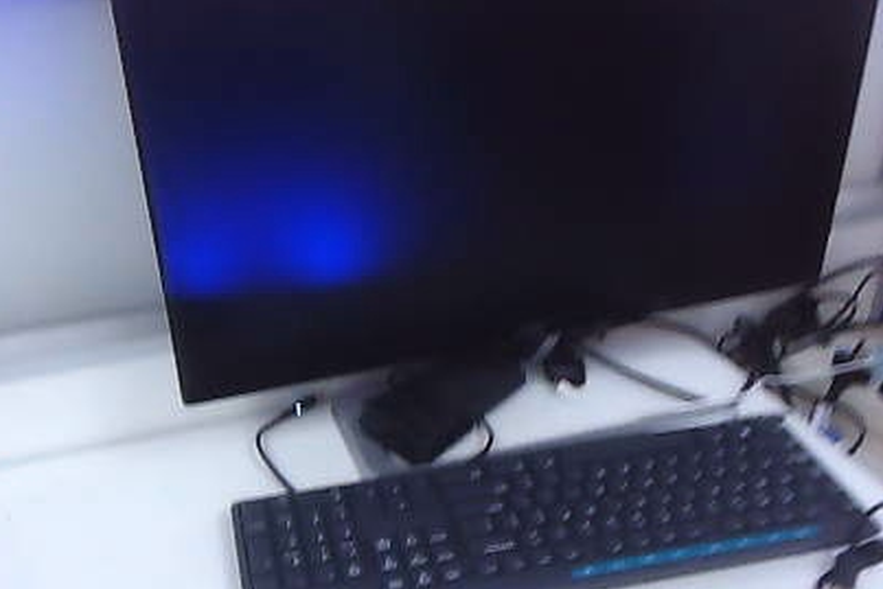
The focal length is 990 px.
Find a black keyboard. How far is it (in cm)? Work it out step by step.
Pixel: (531, 524)
Edge pixels: (241, 578), (822, 470)
Size in the image = sqrt((822 - 241)^2 + (578 - 470)^2) = 591 px
Actual size: about 43.2 cm
Depth = focal length * actual size / size in the image = 990 * 43.2 / 591 = 72.4 cm
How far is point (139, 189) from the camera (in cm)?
72.5
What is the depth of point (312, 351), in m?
0.726
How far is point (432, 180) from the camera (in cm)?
68.2
